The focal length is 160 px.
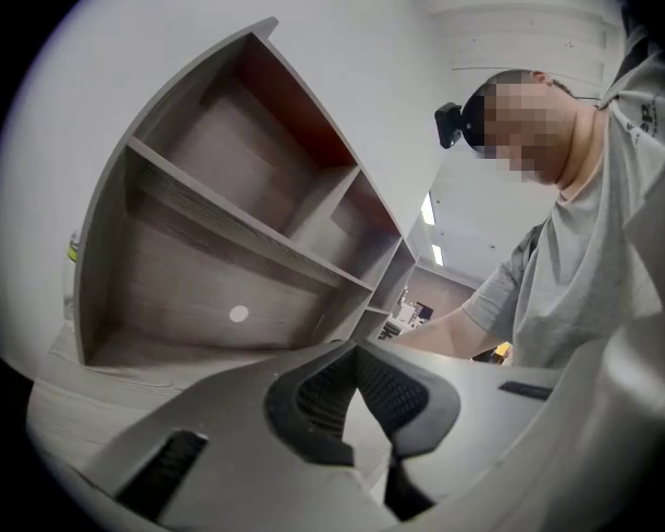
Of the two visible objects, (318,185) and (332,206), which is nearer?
(332,206)

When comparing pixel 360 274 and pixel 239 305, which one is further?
pixel 360 274

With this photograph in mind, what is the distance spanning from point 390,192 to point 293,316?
586 millimetres

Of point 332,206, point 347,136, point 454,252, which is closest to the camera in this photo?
point 332,206

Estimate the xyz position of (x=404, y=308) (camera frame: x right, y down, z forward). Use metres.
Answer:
(1.146, 0.691, 2.455)

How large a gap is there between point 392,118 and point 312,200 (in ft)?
1.61

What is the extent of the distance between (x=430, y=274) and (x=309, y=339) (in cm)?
511.5

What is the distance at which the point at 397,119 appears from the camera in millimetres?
468

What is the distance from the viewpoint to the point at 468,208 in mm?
1904

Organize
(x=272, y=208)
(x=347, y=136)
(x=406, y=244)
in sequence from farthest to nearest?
(x=406, y=244), (x=347, y=136), (x=272, y=208)

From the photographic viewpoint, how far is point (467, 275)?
12.878 ft

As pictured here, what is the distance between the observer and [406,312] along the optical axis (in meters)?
2.42

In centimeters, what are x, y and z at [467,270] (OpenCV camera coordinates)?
(366.8, 14.3, 367.1)

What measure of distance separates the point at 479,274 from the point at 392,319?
321.3 cm

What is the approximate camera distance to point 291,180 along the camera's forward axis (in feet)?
1.13

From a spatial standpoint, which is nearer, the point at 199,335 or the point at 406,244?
the point at 199,335

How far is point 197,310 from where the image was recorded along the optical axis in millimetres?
305

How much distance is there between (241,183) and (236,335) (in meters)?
0.37

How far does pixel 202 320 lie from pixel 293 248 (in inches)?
11.18

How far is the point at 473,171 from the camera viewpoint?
1.34 metres

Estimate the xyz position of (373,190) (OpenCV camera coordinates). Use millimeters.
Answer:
(95, -176, 355)

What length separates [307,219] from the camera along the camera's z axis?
322 millimetres

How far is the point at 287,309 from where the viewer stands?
0.48 metres
